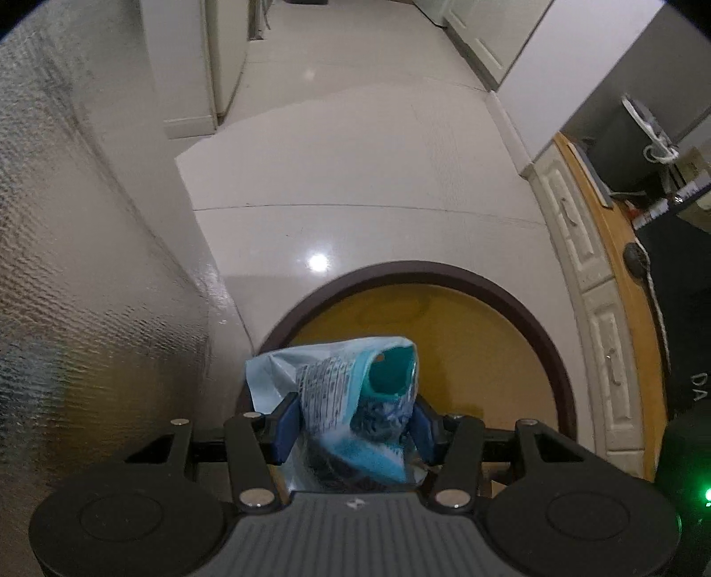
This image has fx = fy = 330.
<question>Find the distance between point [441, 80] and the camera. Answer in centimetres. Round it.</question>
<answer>114 centimetres</answer>
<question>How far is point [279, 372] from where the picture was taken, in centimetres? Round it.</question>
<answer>15 centimetres</answer>
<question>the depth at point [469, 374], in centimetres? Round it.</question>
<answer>32 centimetres</answer>
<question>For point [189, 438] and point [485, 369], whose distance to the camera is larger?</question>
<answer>point [485, 369]</answer>
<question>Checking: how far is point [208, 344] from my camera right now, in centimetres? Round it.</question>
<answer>36 centimetres</answer>
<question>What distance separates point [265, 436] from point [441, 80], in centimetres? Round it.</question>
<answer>158 centimetres</answer>
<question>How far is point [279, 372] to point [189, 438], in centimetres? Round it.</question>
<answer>7 centimetres</answer>
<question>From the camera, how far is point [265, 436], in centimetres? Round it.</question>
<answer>10 centimetres</answer>
